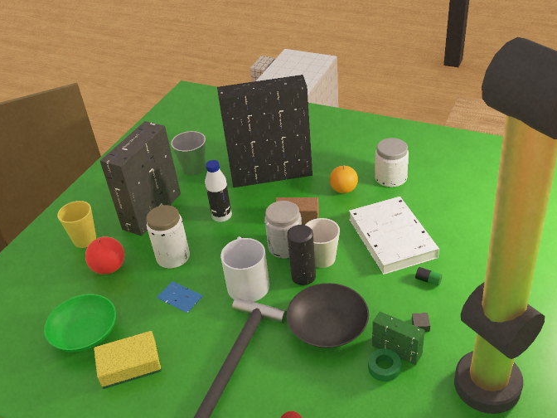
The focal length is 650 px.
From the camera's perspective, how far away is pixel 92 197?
1.682 meters

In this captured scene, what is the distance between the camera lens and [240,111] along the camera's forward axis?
152.3 centimetres

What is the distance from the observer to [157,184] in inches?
61.35

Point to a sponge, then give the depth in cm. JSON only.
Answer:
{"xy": [127, 359], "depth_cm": 123.6}

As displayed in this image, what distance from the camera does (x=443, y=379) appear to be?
1.192 meters

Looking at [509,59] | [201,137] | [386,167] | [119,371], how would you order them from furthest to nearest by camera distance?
[201,137]
[386,167]
[119,371]
[509,59]

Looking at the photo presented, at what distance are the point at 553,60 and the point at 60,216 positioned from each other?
3.749ft

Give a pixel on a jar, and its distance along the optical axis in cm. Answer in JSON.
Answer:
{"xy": [391, 162], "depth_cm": 156.0}

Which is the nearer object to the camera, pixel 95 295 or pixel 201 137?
pixel 95 295

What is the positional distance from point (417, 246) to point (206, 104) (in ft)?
2.842

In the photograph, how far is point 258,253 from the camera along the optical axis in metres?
1.387

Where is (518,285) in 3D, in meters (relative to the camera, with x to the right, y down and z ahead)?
(0.347, 0.111, 0.943)

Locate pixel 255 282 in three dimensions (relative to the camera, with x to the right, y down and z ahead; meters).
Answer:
(-0.047, 0.150, 1.339)

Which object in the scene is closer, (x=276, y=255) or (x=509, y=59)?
(x=509, y=59)

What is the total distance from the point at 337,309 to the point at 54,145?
1233 millimetres

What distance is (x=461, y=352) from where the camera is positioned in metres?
1.233

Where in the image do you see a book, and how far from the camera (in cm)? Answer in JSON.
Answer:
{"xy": [393, 235], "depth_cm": 144.7}

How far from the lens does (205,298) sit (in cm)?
139.1

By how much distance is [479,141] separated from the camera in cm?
173.0

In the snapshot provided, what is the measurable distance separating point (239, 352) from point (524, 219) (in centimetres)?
61.8
